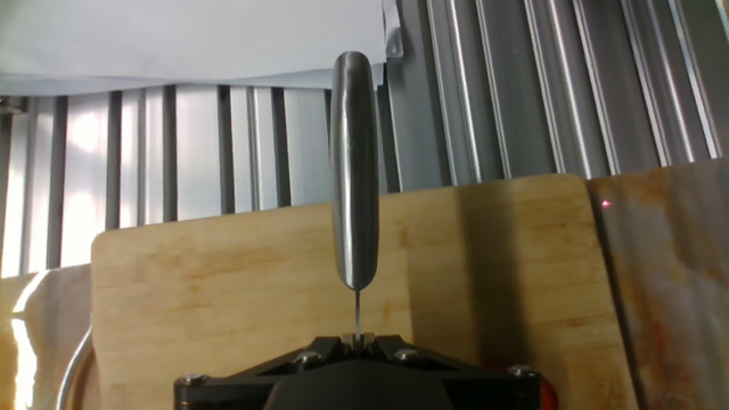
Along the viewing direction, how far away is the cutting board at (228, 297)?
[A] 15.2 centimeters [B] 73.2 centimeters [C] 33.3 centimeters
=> [C] 33.3 centimeters
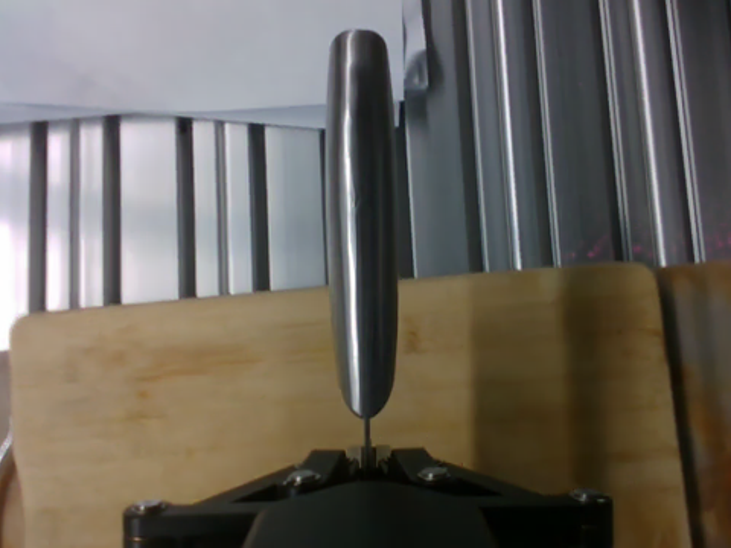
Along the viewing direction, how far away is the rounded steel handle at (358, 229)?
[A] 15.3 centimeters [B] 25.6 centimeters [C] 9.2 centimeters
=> [A] 15.3 centimeters
